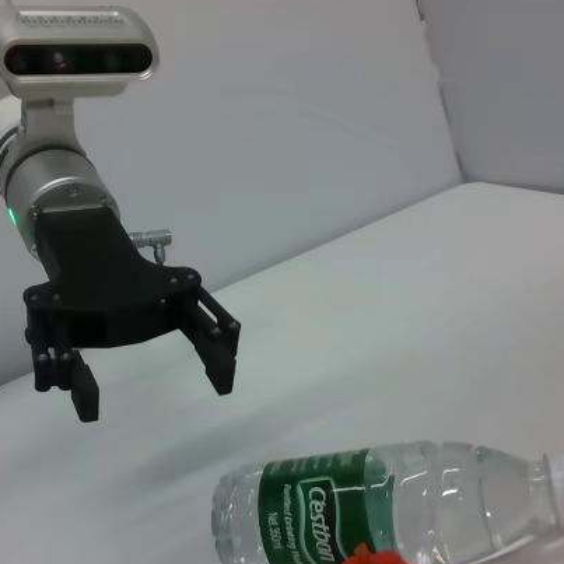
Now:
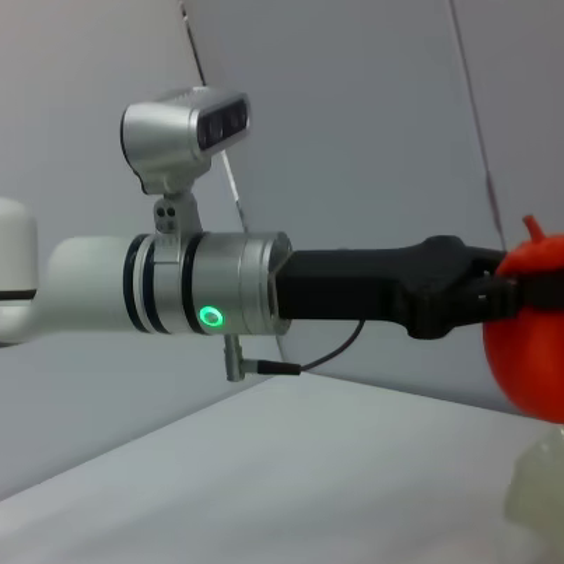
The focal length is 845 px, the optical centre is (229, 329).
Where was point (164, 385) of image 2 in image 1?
[323, 199]
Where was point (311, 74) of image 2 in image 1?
out of view
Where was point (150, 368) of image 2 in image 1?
[308, 181]
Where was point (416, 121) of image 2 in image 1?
out of view
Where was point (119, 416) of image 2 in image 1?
[275, 233]
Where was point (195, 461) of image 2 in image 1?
[356, 280]
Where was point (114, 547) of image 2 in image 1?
[267, 367]
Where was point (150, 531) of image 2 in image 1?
[306, 351]
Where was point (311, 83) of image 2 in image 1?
out of view
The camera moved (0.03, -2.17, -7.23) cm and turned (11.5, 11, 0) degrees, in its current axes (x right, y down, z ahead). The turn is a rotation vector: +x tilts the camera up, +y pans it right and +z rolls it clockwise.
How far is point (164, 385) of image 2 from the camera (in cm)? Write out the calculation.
Match in image 1: (323, 199)
Lens distortion: small
Corrected for the turn = (323, 199) rotated by (-11.5, -11, 0) degrees = (160, 370)
Disparity in y = 370 - 385 = -15 px
Pixels from centre = 370 - 329 = 41 px
Depth = (focal length * move down - pixels from centre * move ahead) / disparity = (845 * (-2.17) - 41 * (-7.23)) / (-15) = (-1833.65 - (-296.43)) / (-15) = -1537.22 / (-15) = 102.5 cm
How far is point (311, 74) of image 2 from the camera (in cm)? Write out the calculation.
Match in image 1: out of view, so can't triangulate
Depth ~ 84.1 cm
